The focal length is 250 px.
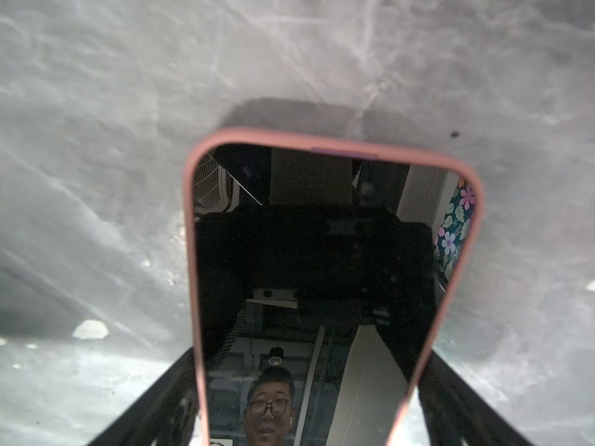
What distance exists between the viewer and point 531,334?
9.0 cm

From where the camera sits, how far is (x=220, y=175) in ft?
0.231

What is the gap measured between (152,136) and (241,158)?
0.95 inches

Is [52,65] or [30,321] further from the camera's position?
[30,321]

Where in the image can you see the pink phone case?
(190,270)

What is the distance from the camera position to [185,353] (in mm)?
84

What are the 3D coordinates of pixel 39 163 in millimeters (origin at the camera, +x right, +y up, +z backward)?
(-71, 15, -71)

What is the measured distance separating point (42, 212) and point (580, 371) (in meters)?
0.198

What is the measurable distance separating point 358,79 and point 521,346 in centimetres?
10.9

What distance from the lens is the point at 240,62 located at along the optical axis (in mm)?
60

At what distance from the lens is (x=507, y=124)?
0.206 ft

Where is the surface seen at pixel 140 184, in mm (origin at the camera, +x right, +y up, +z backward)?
(-45, 10, -73)

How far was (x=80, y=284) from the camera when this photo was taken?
0.087m

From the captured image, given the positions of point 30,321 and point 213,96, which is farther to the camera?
point 30,321

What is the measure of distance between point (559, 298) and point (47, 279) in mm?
173

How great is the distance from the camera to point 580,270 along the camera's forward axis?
0.259 ft

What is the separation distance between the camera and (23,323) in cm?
9.4
